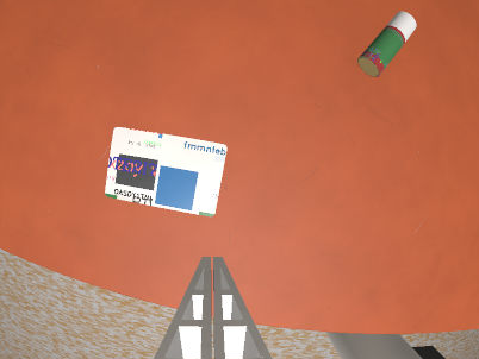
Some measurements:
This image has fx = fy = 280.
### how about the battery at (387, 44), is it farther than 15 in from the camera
no

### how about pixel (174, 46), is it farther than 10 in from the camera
no

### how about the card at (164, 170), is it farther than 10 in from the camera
no

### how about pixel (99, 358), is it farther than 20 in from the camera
yes

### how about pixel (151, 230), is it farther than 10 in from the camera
no

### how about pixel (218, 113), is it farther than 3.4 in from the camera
yes

